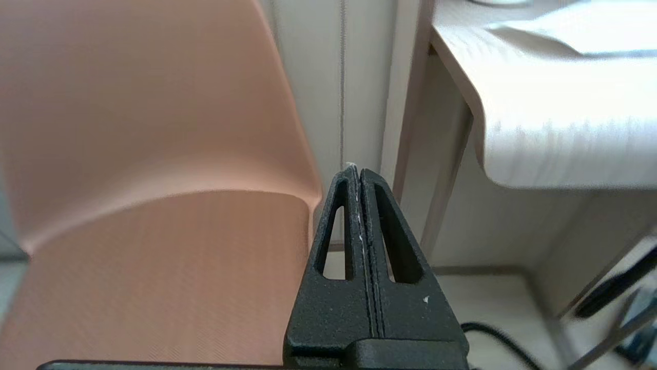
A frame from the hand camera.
Tell me the distance between the camera and the spot at pixel 586,278.
[a] 31.1 cm [b] 67.9 cm
Answer: b
Need the closer of the spot at pixel 500,103 and the spot at pixel 484,312 to the camera.
[a] the spot at pixel 484,312 [b] the spot at pixel 500,103
Answer: b
Say which is more distant from the camera: the spot at pixel 247,352 or the spot at pixel 237,123.
[a] the spot at pixel 237,123 [b] the spot at pixel 247,352
Answer: a
Camera-to-spot at pixel 384,108 range?
[a] 19.3 cm [b] 65.1 cm [c] 35.4 cm [d] 119.7 cm
Answer: b
From the camera, how far is the spot at pixel 305,158?
[a] 88.1 cm [b] 62.2 cm
Answer: b
How far apart, point to point, are the spot at pixel 586,278 and the spot at pixel 384,108?
[a] 187.7 cm [b] 100.8 cm [c] 54.1 cm
Answer: c
